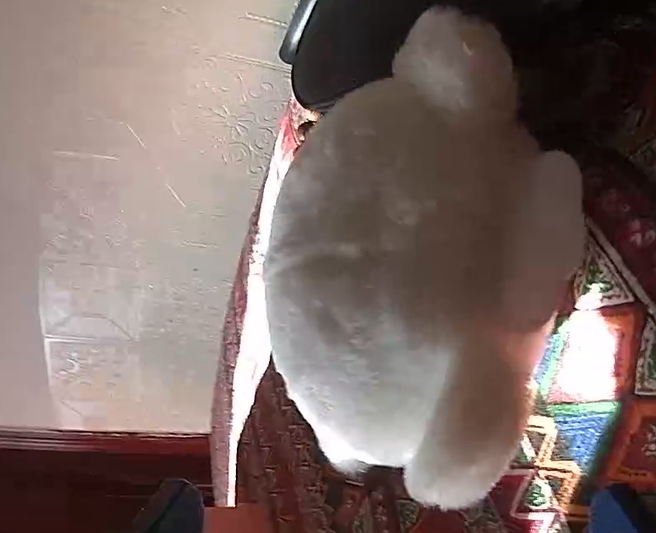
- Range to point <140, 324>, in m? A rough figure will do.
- 0.81 meters
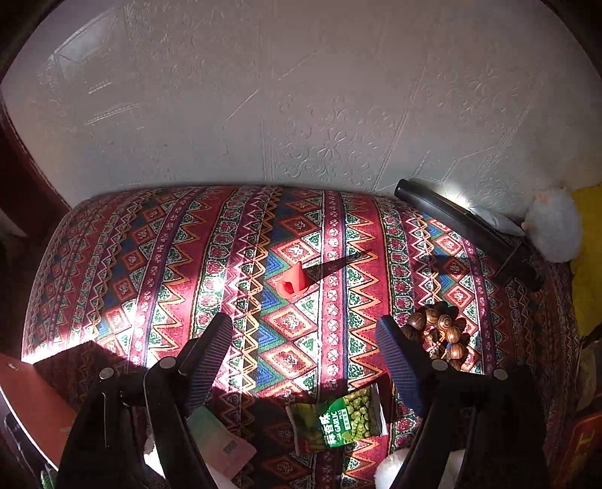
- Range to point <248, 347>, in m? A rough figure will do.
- 0.21 meters
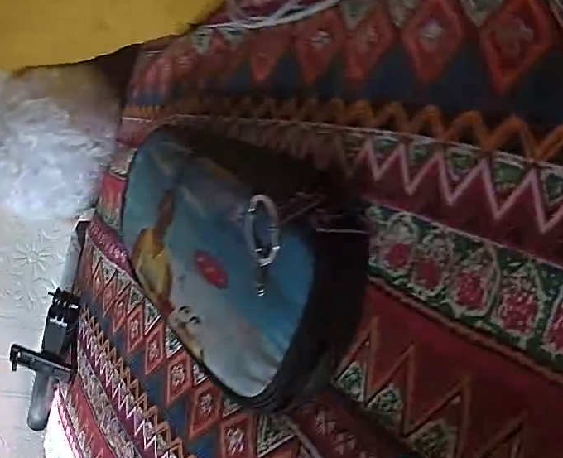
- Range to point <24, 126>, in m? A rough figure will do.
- 0.45 meters
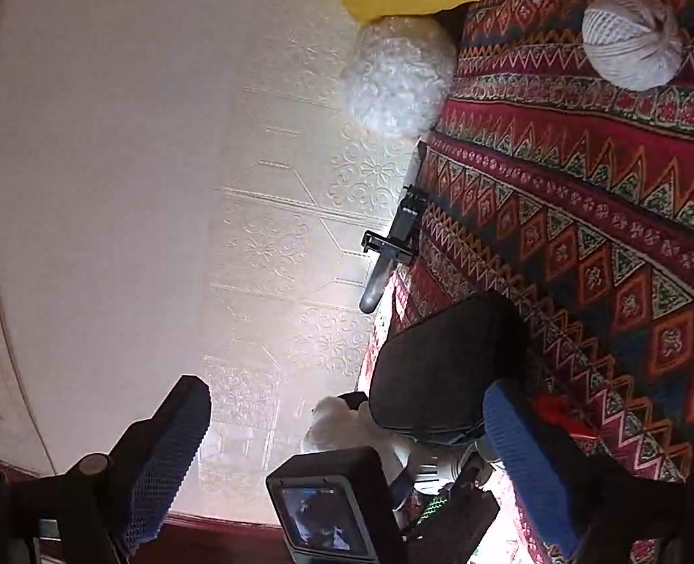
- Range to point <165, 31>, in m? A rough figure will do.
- 0.49 meters
